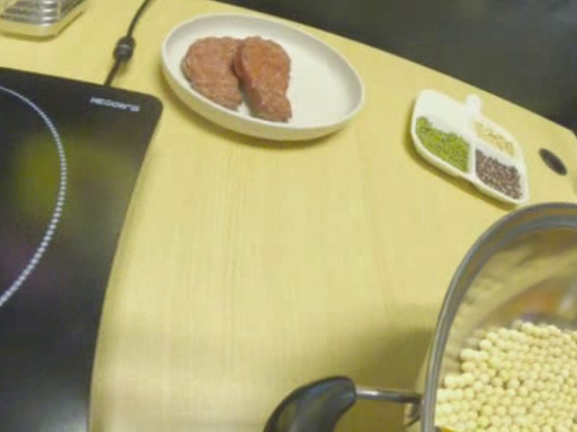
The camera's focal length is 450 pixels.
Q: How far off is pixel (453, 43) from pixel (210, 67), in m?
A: 0.410 m
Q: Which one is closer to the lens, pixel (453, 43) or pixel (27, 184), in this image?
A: pixel (27, 184)
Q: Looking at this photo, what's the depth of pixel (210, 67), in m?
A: 0.416 m
